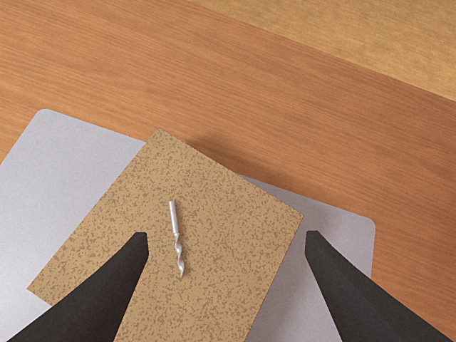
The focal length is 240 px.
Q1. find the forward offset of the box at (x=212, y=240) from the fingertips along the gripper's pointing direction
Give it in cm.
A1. Approx. 13.7 cm.

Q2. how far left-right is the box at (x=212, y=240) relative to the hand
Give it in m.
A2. 0.015 m left, roughly.

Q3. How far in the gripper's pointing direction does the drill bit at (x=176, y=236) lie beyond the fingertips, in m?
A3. Around 0.131 m to go.

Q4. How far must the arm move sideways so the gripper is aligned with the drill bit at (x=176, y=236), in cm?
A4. 5.3 cm left.

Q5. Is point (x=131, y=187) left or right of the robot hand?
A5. The answer is left.

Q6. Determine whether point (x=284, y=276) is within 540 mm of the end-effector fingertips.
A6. yes

